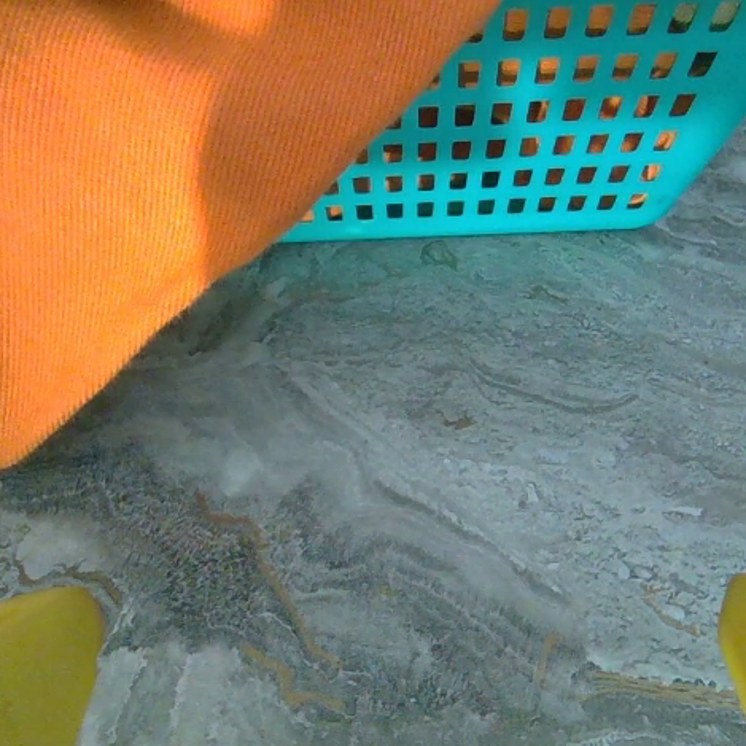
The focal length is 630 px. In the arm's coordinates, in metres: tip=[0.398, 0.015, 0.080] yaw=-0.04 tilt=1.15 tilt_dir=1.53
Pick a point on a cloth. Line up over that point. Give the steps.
Cloth: at (88, 158)
Spot straight below the gripper: (406, 713)
Offset right in the image ≈ -0.059 m
Offset up in the image ≈ 0.077 m
Image right, in the arm's axes = (cos(yaw), sin(yaw)) = (cos(-0.04), sin(-0.04)) = (0.999, -0.040)
Image up, in the arm's axes = (-sin(yaw), cos(yaw)) = (0.040, 0.999)
Move = offset right × image right + offset up × image up = -0.059 × (0.999, -0.040) + 0.077 × (0.040, 0.999) = (-0.056, 0.079) m
Goal = tip + move = (0.398, 0.015) + (-0.056, 0.079) = (0.342, 0.094) m
Length of the move = √((-0.056)² + 0.079²) = 0.097 m
Lined up before moving (within 0.02 m)? 0.097 ≥ 0.02, so no
